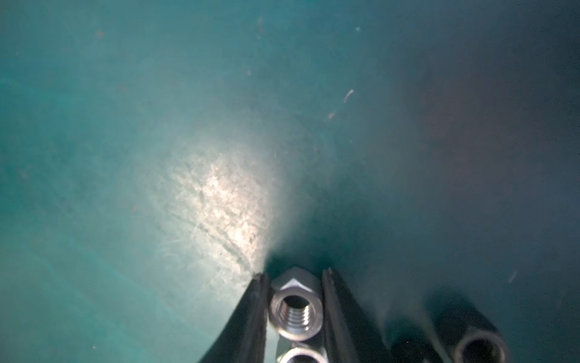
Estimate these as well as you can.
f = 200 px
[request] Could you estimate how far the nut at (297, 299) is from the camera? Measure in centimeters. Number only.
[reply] 9.3
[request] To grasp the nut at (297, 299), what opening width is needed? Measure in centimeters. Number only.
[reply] 2.2
